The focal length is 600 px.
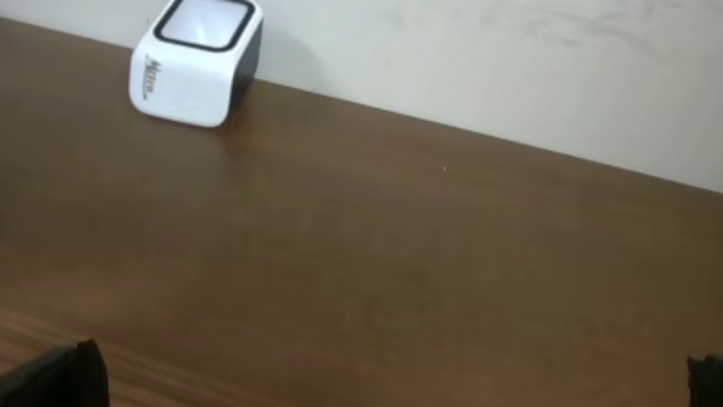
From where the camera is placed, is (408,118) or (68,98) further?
(408,118)

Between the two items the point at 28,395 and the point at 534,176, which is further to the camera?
the point at 534,176

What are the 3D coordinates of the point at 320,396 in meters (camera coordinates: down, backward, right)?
(0.098, -0.310, -0.021)

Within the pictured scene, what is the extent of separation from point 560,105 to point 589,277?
0.739 feet

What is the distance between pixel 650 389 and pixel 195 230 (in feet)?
1.00

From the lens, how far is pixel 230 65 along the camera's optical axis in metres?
0.51

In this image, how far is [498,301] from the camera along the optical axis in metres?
0.40

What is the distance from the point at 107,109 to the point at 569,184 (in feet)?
1.41

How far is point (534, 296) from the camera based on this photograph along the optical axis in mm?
410

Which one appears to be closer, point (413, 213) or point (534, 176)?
point (413, 213)

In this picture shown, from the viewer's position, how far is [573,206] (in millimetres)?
527

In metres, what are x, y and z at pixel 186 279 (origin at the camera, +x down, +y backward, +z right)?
(0.045, -0.367, -0.105)

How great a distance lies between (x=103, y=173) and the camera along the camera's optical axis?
0.45 metres

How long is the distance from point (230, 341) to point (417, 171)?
0.26m

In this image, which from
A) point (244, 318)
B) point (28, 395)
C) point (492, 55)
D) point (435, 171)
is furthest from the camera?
point (492, 55)

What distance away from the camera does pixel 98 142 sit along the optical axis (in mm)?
484

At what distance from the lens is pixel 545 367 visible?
354 mm

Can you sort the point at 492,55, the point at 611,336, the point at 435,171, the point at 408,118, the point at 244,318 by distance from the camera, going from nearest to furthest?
the point at 244,318 → the point at 611,336 → the point at 435,171 → the point at 492,55 → the point at 408,118

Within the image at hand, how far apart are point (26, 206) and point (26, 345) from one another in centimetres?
12.8

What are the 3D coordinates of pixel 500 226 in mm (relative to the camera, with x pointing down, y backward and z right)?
(18, -476, 112)

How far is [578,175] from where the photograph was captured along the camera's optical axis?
1.914 feet

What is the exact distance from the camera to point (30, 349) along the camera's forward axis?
0.31 metres

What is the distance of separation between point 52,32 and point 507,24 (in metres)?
0.50
